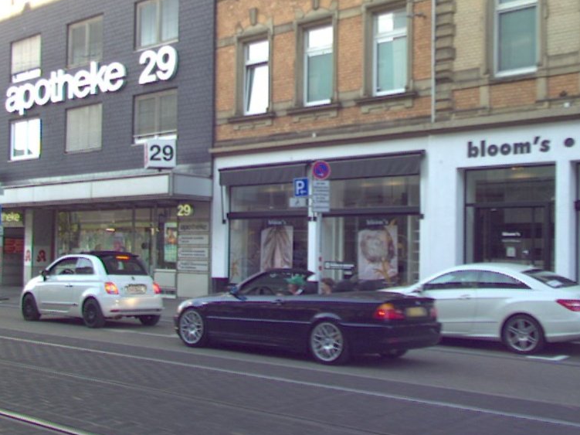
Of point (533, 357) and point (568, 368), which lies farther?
point (533, 357)

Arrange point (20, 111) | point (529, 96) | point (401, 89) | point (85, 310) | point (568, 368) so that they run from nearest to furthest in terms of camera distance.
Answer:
point (568, 368) < point (85, 310) < point (529, 96) < point (401, 89) < point (20, 111)

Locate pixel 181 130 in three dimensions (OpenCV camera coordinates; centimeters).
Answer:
(-336, -261, 2375)

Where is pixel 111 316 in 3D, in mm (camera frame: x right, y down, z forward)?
(-3495, 1879, 15020)

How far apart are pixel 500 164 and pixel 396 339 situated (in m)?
8.05

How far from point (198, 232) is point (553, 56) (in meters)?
11.4

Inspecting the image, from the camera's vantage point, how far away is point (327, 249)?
67.3 feet

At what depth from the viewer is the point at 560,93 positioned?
630 inches

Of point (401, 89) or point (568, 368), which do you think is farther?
point (401, 89)

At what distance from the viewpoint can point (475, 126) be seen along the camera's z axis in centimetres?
1714

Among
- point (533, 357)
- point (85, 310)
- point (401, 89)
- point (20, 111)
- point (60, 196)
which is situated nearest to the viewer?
point (533, 357)

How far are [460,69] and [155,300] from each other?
8.42 meters

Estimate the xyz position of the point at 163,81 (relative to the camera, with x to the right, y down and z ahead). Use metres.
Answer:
(-3.97, -4.15, 24.20)

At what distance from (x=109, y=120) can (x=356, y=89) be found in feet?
33.7

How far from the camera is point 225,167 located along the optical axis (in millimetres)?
22590

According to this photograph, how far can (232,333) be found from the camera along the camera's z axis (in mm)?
11545

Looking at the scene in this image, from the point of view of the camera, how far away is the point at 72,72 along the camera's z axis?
91.3 feet

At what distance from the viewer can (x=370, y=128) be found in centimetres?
1921

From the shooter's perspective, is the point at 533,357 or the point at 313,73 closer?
the point at 533,357

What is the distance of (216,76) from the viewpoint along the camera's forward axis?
906 inches

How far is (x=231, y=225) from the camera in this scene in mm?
22629

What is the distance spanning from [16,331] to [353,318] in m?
7.61

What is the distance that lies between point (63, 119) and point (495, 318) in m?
20.0
